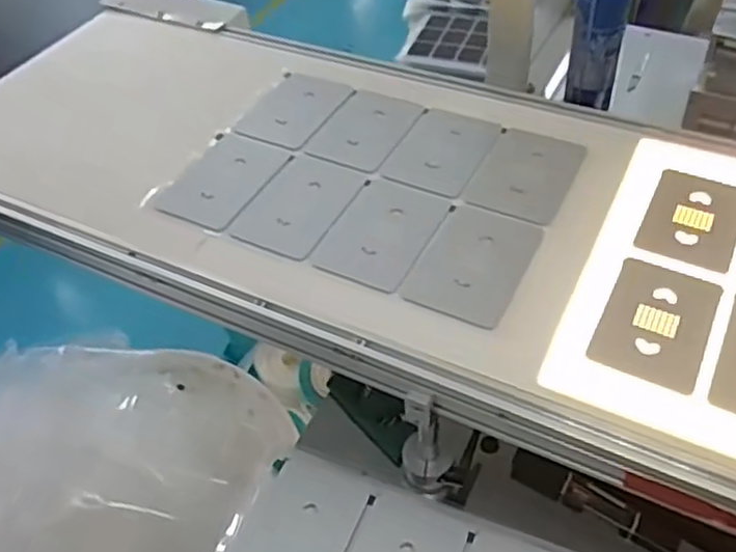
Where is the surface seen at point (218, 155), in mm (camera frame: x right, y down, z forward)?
(-142, -115, 686)

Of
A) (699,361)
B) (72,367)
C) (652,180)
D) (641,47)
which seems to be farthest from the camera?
(641,47)

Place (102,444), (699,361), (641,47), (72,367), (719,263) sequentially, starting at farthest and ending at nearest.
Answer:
(641,47) > (72,367) > (102,444) > (719,263) > (699,361)

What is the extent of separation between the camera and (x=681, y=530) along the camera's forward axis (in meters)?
0.559

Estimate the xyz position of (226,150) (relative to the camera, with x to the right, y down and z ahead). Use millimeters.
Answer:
(-135, -120, 689)

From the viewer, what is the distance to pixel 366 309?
546mm

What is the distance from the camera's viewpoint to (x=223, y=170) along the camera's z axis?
26.43 inches

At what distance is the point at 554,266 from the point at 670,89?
23.02 inches

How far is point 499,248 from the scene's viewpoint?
0.577 m

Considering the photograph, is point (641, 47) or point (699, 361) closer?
point (699, 361)

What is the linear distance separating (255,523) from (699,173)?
0.479 meters

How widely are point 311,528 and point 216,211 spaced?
0.276 m

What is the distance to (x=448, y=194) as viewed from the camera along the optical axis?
626mm

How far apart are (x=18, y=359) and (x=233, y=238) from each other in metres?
0.343

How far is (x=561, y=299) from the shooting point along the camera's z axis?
0.534 metres

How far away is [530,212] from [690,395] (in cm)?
20.3

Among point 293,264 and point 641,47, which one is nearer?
point 293,264

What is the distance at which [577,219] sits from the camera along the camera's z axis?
59.2cm

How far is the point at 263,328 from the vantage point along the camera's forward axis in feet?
1.864

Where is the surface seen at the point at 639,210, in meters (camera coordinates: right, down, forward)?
(0.229, -0.056, 0.597)

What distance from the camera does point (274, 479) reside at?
0.591m

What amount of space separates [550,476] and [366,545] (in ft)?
0.548

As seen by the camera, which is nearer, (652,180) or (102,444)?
(652,180)
